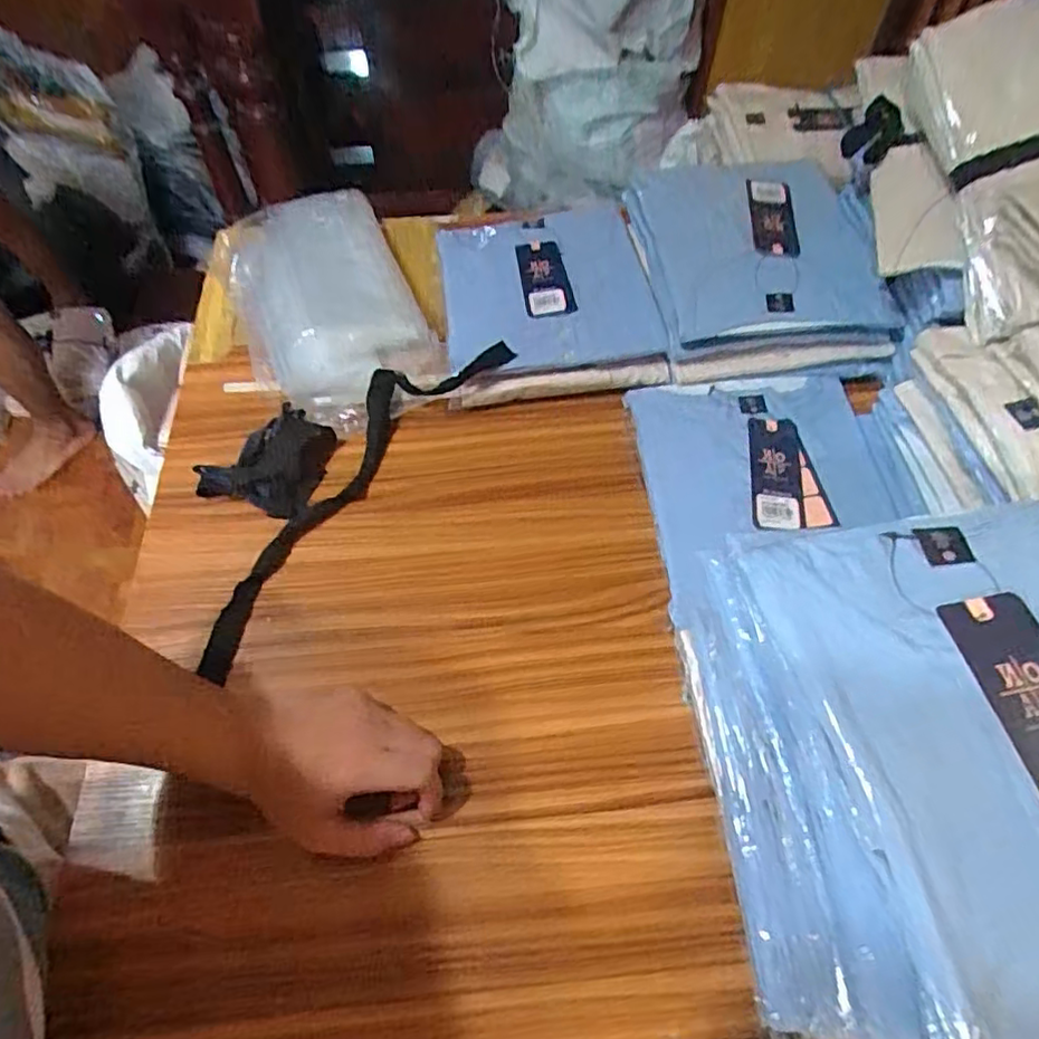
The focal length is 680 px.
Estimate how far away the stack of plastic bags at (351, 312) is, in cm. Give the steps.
Endpoints: (252, 215), (363, 428)
Actual size ~ 25.0 cm
Size in the image = sqrt((363 - 252)**2 + (428 - 215)**2) = 240 px
Distance from the camera = focal length * actual size / size in the image = 680 * 25.0 / 240 = 70.8 cm
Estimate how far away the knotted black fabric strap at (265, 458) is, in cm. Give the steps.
Endpoints: (205, 499), (316, 422)
Actual size ~ 12.2 cm
Size in the image = sqrt((316 - 205)**2 + (499 - 422)**2) = 135 px
Distance from the camera = focal length * actual size / size in the image = 680 * 12.2 / 135 = 61.5 cm
